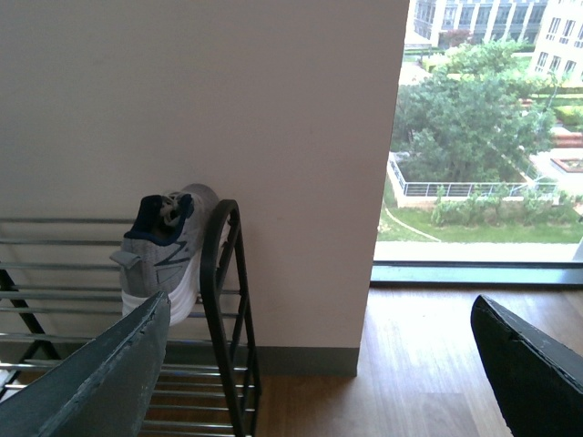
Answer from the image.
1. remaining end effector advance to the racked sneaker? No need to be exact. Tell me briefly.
The racked sneaker is 26cm ahead.
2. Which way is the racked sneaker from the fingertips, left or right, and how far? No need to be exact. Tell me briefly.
I'd say 16cm left.
